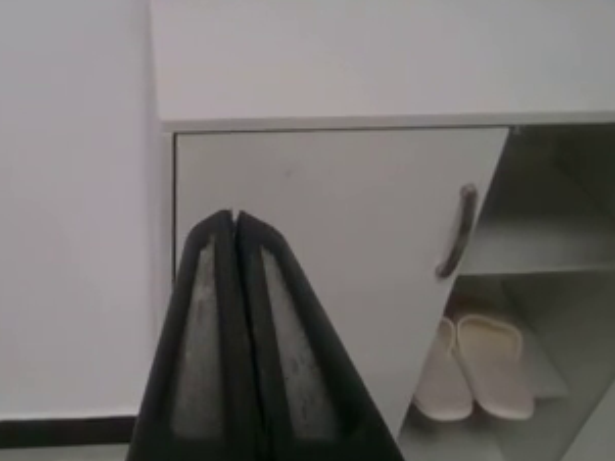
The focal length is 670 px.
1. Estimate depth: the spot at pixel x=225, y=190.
Roughly 553 millimeters from the viewpoint.
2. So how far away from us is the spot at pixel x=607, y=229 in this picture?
About 906 millimeters.
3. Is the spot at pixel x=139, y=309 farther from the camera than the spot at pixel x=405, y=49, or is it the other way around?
The spot at pixel x=139, y=309 is the more distant one.
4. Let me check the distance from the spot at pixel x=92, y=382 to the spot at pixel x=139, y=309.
Looks like 203 millimeters.
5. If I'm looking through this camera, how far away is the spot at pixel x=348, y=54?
I'd say 644 millimeters.
